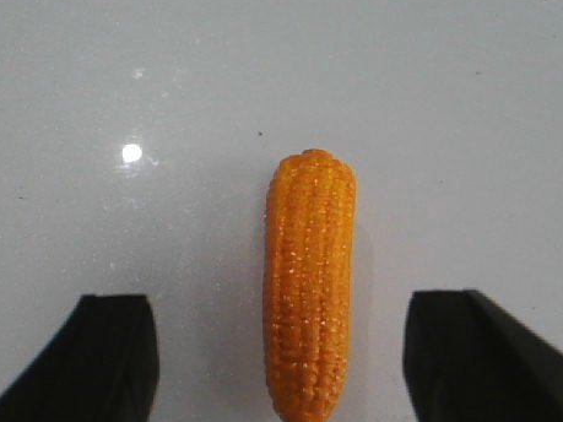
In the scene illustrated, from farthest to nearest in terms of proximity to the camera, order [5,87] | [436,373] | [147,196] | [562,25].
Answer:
1. [562,25]
2. [5,87]
3. [147,196]
4. [436,373]

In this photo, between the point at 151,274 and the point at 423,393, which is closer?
the point at 423,393

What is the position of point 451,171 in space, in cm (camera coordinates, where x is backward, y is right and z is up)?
(-35.0, 9.8, 2.3)

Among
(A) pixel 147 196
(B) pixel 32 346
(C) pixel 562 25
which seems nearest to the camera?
(B) pixel 32 346

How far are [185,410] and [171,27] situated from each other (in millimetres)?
238

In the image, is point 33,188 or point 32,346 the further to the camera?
point 33,188

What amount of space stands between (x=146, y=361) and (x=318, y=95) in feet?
0.938

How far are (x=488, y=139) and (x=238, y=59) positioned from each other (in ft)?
0.528

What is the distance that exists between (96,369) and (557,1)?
0.416m

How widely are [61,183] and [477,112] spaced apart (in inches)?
9.81

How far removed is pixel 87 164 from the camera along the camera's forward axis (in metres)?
0.347

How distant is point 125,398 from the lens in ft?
0.304

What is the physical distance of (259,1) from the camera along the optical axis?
0.403 meters

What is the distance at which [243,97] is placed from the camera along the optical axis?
0.369 metres

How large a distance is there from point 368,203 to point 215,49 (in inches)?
5.61

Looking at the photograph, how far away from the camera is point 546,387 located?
8.1 cm

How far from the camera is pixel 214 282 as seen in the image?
319mm

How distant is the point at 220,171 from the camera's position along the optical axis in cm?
34.7

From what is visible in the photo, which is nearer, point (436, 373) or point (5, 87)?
point (436, 373)

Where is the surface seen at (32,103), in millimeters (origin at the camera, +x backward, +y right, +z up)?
(-364, -152, 66)

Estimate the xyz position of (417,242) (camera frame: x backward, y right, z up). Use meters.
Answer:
(-0.331, 0.074, -0.017)

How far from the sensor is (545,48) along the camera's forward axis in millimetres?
390

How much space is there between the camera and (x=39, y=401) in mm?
83
